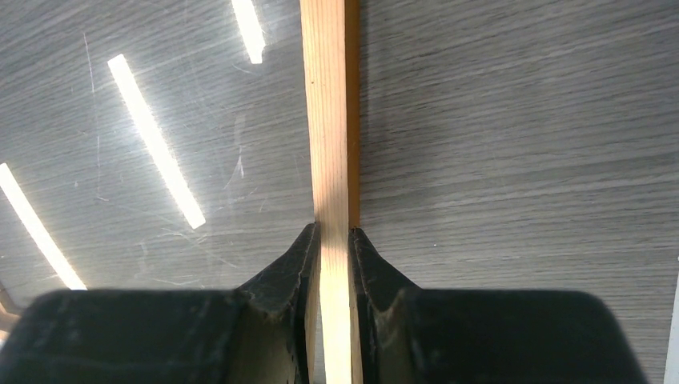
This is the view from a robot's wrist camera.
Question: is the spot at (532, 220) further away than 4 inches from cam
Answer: Yes.

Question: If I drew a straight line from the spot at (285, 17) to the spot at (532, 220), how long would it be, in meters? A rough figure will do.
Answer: 0.13 meters.

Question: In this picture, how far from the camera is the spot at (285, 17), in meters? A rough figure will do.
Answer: 0.13 meters.

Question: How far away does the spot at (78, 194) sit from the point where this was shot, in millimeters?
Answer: 214 millimeters.

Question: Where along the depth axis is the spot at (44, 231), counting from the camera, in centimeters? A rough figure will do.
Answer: 24 centimeters.

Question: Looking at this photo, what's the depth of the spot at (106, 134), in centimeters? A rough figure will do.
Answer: 19 centimeters.

